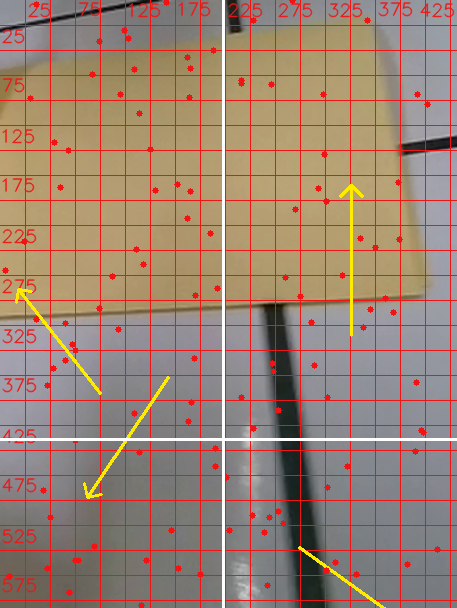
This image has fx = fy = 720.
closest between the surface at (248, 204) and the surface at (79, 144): The surface at (248, 204)
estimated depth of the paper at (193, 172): 149 mm
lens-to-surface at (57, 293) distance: 129 mm
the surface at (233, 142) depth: 154 mm
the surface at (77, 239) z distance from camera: 139 mm
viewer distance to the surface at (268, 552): 91 mm
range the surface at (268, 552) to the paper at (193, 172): 83 mm
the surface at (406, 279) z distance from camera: 119 mm
